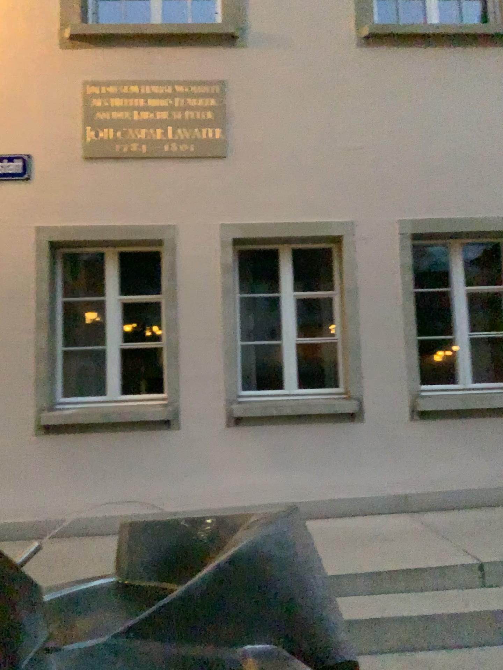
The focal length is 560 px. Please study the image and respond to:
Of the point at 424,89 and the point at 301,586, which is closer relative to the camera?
the point at 301,586

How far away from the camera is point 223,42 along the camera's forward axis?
4.65 m

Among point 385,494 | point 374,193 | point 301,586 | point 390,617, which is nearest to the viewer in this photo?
point 301,586

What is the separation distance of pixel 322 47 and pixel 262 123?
0.85 meters

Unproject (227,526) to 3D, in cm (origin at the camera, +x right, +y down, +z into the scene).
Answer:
(-6, 57, 160)

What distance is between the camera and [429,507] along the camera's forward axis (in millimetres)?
4125

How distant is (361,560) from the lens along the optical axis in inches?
126

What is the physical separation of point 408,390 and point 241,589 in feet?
11.3

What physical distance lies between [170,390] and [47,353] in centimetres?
100

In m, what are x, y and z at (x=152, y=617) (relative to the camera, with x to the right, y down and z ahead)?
(-0.22, 0.66, 1.27)

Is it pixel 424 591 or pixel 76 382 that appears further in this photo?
pixel 76 382

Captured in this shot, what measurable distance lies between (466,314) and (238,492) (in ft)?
7.76

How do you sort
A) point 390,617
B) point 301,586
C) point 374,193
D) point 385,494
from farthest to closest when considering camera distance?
point 374,193 > point 385,494 > point 390,617 > point 301,586

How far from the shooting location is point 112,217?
445 centimetres

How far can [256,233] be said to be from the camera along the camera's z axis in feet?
14.8

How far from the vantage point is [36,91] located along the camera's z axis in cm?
453

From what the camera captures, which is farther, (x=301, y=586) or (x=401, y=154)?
(x=401, y=154)

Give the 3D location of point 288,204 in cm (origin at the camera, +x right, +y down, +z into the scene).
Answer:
(31, -100, 453)

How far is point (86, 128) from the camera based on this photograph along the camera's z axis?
14.8ft

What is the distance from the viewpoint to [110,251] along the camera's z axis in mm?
4633

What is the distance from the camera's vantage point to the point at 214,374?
4.32 metres

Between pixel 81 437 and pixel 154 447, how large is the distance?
1.83 ft

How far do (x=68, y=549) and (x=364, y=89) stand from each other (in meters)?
4.13
